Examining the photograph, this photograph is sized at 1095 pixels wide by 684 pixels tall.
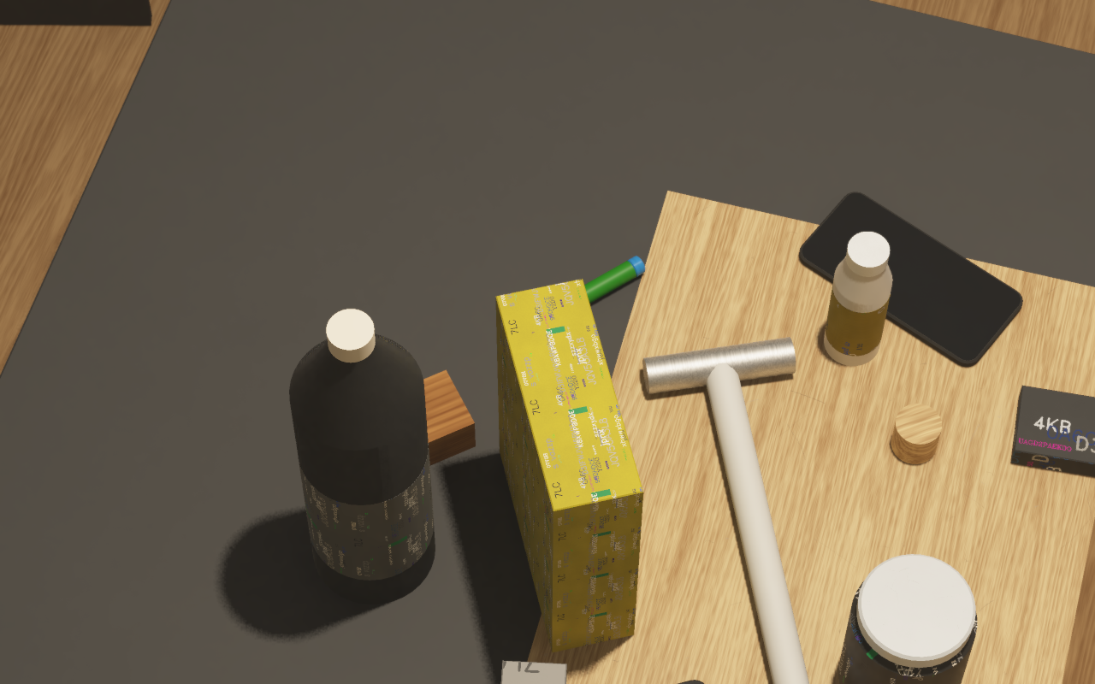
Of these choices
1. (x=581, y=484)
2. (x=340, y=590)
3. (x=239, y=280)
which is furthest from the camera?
(x=239, y=280)

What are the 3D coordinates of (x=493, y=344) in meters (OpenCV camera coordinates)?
(-0.041, 0.002, 2.201)

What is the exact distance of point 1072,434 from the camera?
2.138 metres

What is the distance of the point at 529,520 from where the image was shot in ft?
6.703

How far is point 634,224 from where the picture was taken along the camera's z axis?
88.76 inches

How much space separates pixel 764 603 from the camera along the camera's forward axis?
2.067 metres

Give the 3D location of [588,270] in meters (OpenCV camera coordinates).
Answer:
(0.031, -0.054, 2.234)

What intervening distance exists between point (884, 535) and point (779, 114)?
0.374m

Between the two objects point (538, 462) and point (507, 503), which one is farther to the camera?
point (507, 503)

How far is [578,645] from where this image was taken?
207.1 cm

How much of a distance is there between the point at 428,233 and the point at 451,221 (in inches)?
0.81

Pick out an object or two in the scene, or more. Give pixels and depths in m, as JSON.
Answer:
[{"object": "marker", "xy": [614, 278], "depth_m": 2.212}, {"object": "jar", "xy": [909, 625], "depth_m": 1.954}]

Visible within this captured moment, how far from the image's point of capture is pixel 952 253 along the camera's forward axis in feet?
7.317

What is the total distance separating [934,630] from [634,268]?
1.346 ft

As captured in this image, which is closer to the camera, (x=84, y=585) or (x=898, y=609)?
(x=898, y=609)

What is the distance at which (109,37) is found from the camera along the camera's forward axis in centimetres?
332.7

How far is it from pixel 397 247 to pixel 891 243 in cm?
37.6

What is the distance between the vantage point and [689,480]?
2.141m
